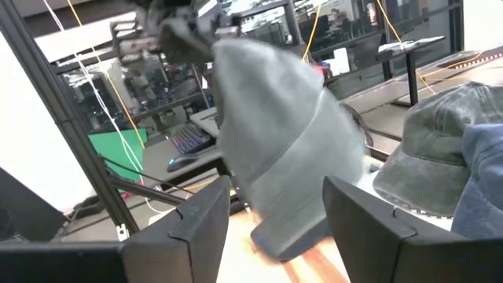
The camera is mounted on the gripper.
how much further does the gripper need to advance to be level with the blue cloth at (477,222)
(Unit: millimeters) The blue cloth at (477,222): 131 mm.
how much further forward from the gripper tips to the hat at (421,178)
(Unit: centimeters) Approx. 21 cm.
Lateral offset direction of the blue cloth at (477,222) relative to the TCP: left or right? From what I can see, right.
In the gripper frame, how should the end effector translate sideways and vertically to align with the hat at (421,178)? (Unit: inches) In the gripper's own frame, pointing the fingers straight at the hat at (421,178) calls for a shift of 9 in right and 4 in down.
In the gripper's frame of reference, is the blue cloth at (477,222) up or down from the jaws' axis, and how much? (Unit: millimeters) The gripper's vertical error to the blue cloth at (477,222), expressed in its own frame, is 124 mm down.
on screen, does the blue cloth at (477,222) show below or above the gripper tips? In the camera image, the blue cloth at (477,222) is below the gripper tips.
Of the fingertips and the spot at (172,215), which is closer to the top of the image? The fingertips are closer to the top edge than the spot at (172,215).
